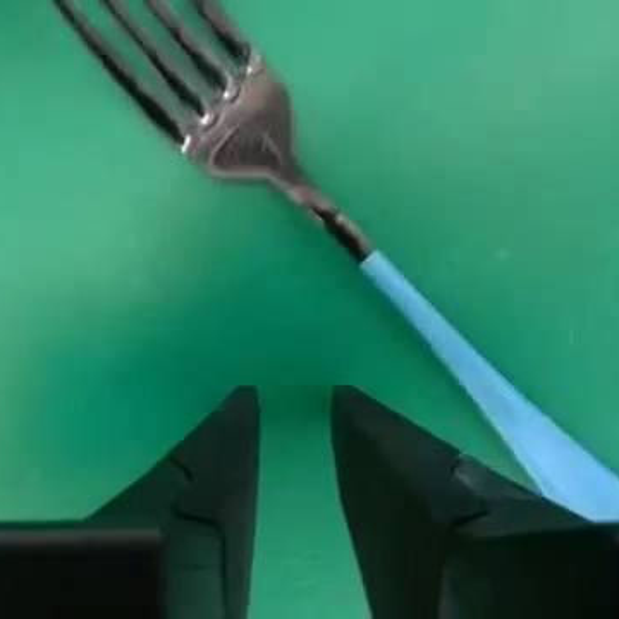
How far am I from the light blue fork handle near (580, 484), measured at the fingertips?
approximately 5.6 centimetres
